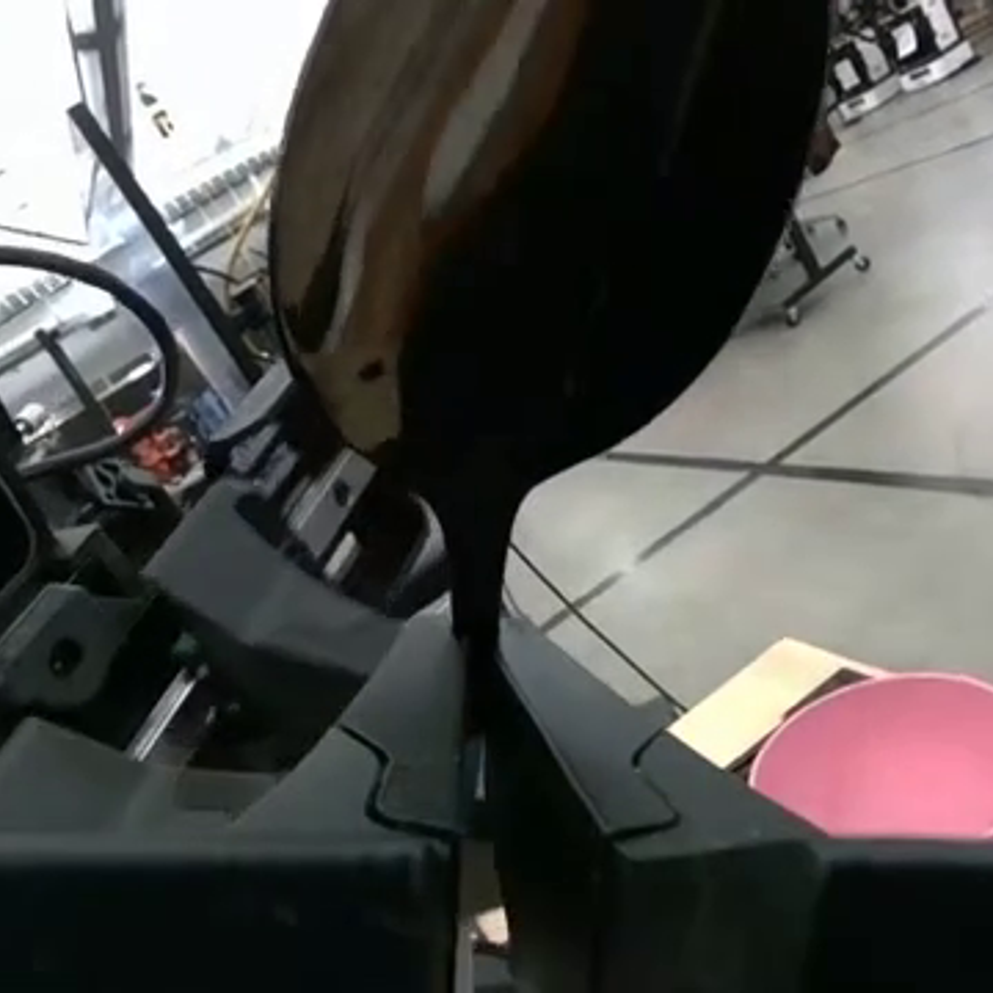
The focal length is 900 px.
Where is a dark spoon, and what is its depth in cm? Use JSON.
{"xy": [542, 150], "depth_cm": 7.8}
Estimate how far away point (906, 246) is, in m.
4.541
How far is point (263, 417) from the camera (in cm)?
19.4
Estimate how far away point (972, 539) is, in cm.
228.3
